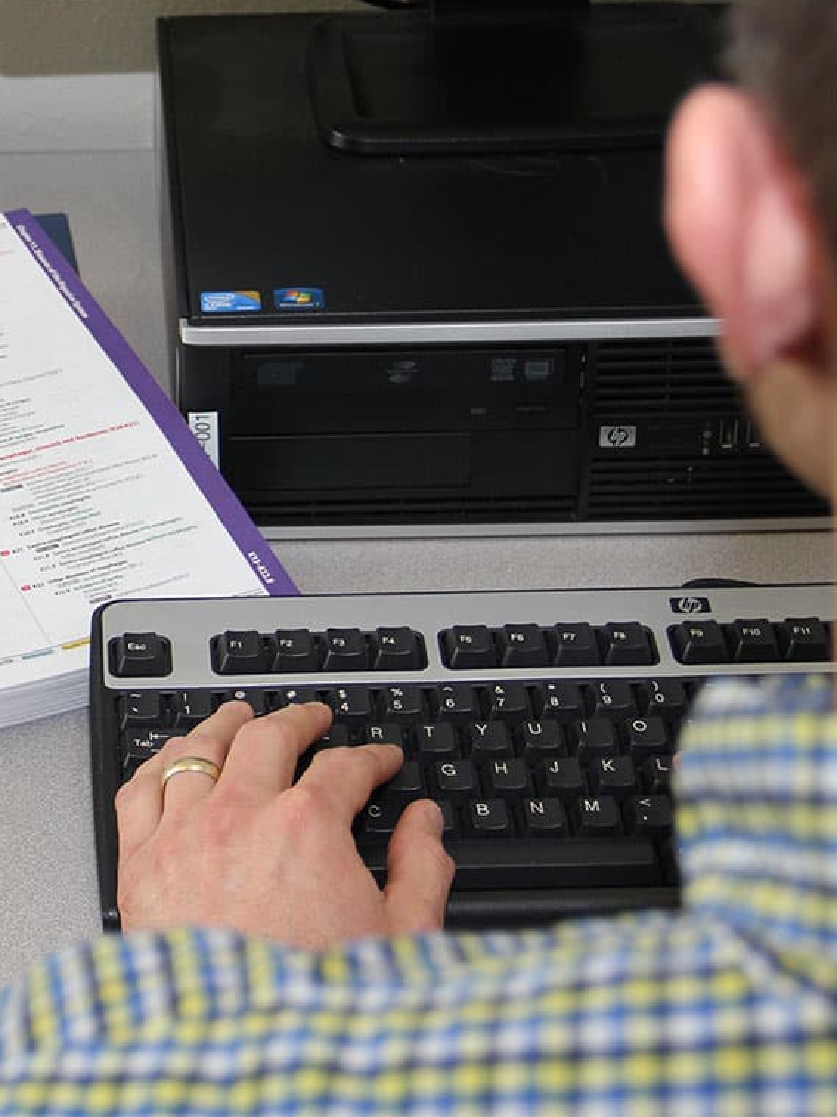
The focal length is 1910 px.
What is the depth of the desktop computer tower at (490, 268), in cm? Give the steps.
Edges: (159, 25), (821, 515)
Actual size: about 38.3 cm
Size in pixels = sqrt((821 - 159)^2 + (515 - 25)^2) = 824 px
Depth = focal length * actual size / size in pixels = 1910 * 38.3 / 824 = 88.8 cm
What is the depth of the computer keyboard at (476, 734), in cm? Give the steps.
Edges: (87, 692), (828, 668)
Actual size: about 28.8 cm
Size in pixels = sqrt((828 - 87)^2 + (692 - 668)^2) = 741 px
Depth = focal length * actual size / size in pixels = 1910 * 28.8 / 741 = 74.2 cm
